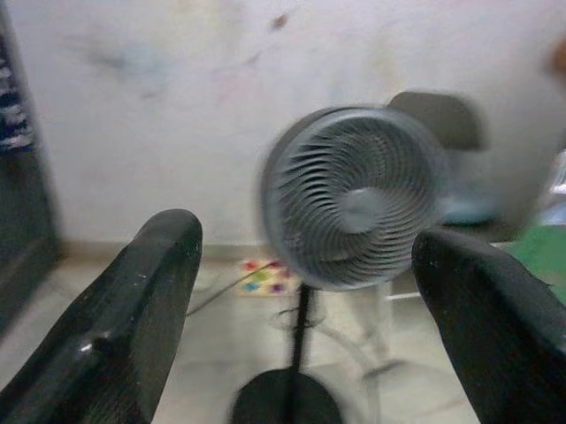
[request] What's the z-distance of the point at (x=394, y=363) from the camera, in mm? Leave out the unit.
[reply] 1014
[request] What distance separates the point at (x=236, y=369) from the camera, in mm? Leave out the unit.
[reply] 944
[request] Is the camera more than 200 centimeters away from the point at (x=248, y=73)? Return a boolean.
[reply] false
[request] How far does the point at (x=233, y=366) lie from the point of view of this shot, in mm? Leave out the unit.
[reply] 951
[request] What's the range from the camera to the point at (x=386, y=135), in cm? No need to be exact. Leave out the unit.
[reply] 45
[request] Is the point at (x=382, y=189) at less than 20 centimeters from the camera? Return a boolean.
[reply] false
